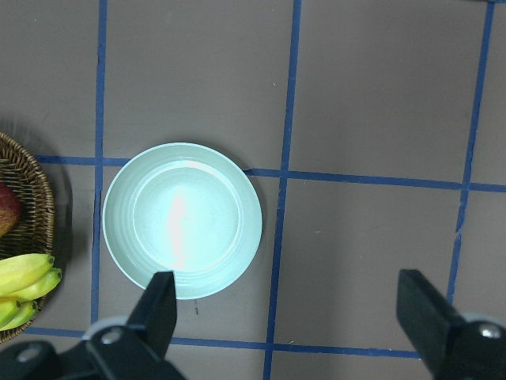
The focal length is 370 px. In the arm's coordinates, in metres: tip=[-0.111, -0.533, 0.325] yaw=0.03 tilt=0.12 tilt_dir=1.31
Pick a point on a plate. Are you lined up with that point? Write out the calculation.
Plate: pixel (183, 213)
Where the gripper would land: (265, 196)
Gap right in the image ≈ -0.107 m
Gap up in the image ≈ -0.021 m
Image right, in the arm's axes = (cos(yaw), sin(yaw)) = (cos(0.03), sin(0.03)) = (1.000, 0.030)
Image up, in the arm's axes = (-sin(yaw), cos(yaw)) = (-0.030, 1.000)
Move = gap right × image right + gap up × image up = -0.107 × (1.000, 0.030) + (-0.021) × (-0.030, 1.000) = (-0.106, -0.024) m
Target = tip + move = (-0.111, -0.533) + (-0.106, -0.024) = (-0.217, -0.557) m
Distance to move = √((-0.106)² + (-0.024)²) = 0.109 m
Lined up (within 0.02 m)? 0.109 ≥ 0.02, so no
